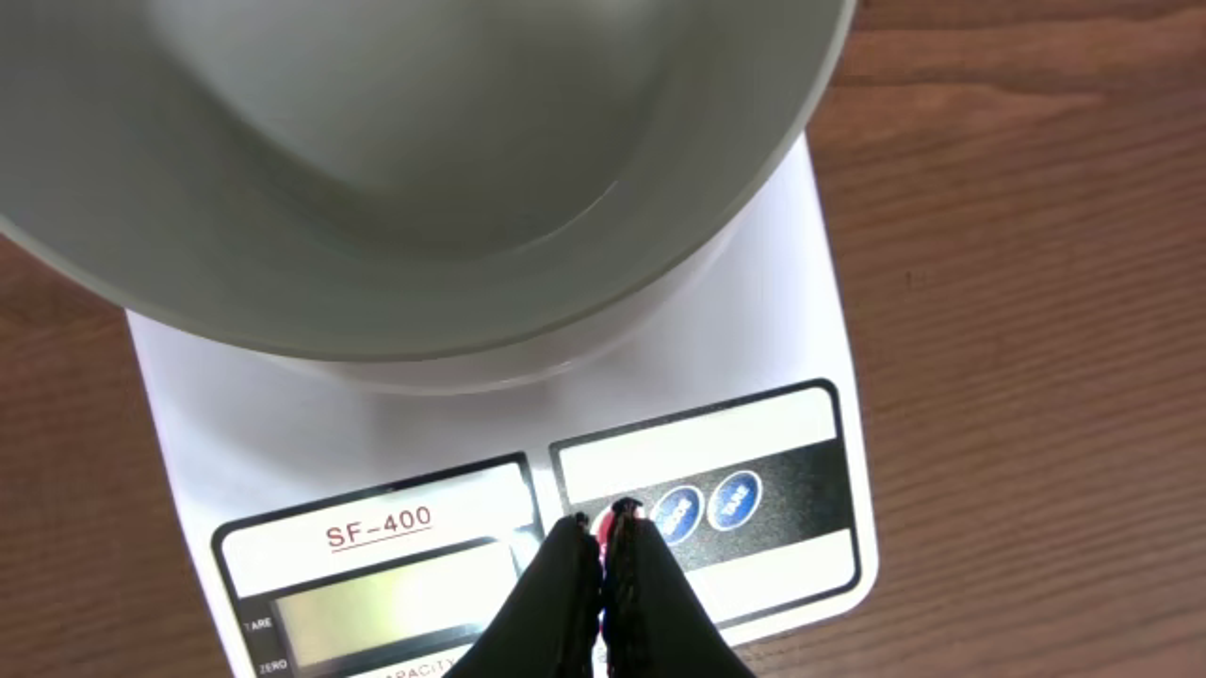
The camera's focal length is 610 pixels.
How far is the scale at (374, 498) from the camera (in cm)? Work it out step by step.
Actual size ≈ 15.1 cm
Opposite edges: (188, 544), (853, 370)
Size in pixels = √((853 − 188)² + (544 − 370)²) = 687 px
Depth = focal length × actual size ÷ size in pixels = 610 × 15.1 ÷ 687 = 13.4 cm
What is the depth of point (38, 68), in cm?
8.0
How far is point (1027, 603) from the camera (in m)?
0.17
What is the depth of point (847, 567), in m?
0.15
